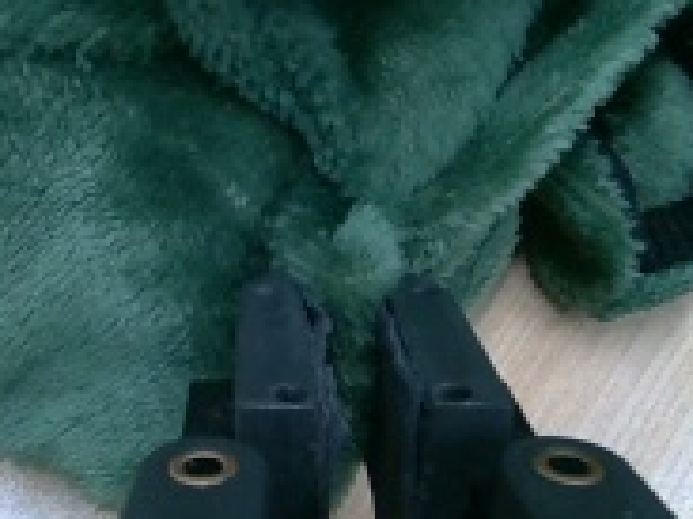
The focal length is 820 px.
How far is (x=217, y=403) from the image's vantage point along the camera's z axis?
0.083 meters

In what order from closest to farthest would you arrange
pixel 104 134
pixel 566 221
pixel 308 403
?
pixel 308 403, pixel 104 134, pixel 566 221

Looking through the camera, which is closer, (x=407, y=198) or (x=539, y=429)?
(x=407, y=198)

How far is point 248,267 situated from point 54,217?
2.7cm

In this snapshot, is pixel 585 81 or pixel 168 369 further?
pixel 585 81

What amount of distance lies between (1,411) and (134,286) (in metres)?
0.024

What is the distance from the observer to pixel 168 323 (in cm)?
9.1

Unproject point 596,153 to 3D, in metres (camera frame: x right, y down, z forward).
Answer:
(0.039, -0.017, 0.137)

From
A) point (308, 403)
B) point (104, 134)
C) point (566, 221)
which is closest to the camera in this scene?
point (308, 403)

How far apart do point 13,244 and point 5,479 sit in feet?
0.135

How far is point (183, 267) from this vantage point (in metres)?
0.094

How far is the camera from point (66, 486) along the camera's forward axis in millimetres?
121

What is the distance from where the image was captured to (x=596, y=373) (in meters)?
0.153

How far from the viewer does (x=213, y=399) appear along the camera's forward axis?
8.4 centimetres

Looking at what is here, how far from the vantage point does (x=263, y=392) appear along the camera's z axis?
0.075 meters

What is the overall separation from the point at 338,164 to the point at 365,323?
21 mm

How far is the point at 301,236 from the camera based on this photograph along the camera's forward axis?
0.096 m

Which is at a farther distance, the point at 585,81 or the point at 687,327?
the point at 687,327

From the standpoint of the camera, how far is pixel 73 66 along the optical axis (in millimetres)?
100

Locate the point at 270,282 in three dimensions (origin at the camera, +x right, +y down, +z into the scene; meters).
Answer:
(-0.009, 0.003, 0.093)

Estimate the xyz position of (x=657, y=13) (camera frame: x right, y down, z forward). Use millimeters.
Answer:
(43, -34, 122)

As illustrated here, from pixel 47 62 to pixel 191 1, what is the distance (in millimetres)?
19

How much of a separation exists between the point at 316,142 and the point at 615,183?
0.175 ft
